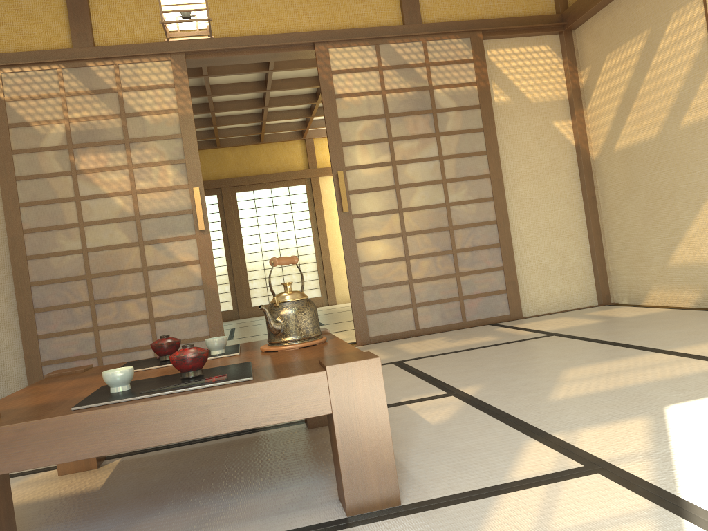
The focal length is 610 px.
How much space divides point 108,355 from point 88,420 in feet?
10.2

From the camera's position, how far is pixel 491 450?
1732 mm

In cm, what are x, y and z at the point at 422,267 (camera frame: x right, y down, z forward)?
(51, 2, 463)

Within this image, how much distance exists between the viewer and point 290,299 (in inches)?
76.9

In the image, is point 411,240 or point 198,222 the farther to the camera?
point 411,240

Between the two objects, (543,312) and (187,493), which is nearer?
(187,493)

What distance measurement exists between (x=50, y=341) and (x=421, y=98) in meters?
3.18

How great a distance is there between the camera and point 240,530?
1.42 metres

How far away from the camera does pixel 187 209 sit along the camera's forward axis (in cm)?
434

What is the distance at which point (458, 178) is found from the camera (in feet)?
15.4

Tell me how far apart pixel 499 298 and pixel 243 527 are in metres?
3.59

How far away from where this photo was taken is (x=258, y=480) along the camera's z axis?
176 centimetres

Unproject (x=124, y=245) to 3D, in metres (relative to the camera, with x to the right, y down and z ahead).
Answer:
(-1.59, -0.14, 4.25)

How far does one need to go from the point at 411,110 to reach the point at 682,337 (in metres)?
2.53

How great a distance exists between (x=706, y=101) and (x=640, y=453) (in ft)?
9.77

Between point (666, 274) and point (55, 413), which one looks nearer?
point (55, 413)

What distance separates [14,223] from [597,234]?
14.2 ft

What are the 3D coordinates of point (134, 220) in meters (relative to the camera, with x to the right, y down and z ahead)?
(-1.53, -0.32, 4.27)

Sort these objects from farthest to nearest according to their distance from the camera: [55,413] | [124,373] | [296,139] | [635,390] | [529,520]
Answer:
[296,139], [635,390], [124,373], [55,413], [529,520]

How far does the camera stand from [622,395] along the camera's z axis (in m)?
2.12

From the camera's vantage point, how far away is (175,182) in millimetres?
4329

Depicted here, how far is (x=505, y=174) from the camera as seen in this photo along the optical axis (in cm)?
488

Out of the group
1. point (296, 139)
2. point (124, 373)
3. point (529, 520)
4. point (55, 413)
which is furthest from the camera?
point (296, 139)
